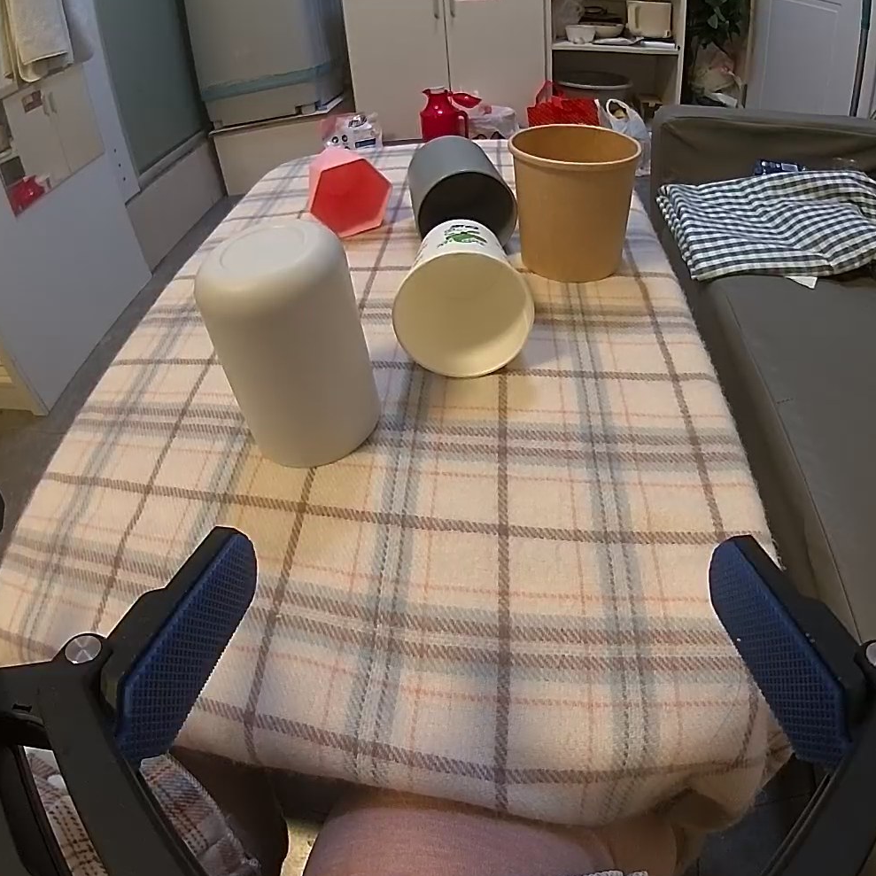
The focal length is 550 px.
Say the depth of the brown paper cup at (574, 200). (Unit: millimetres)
roughly 320 millimetres
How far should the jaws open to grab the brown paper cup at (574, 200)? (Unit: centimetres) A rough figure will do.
roughly 7 centimetres
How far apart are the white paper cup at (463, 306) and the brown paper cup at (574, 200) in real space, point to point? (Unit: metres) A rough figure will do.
roughly 0.11 metres
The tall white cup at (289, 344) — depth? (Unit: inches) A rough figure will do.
roughly 8 inches
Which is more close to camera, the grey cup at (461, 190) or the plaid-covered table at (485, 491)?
the plaid-covered table
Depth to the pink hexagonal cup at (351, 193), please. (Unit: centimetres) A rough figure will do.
roughly 41 centimetres
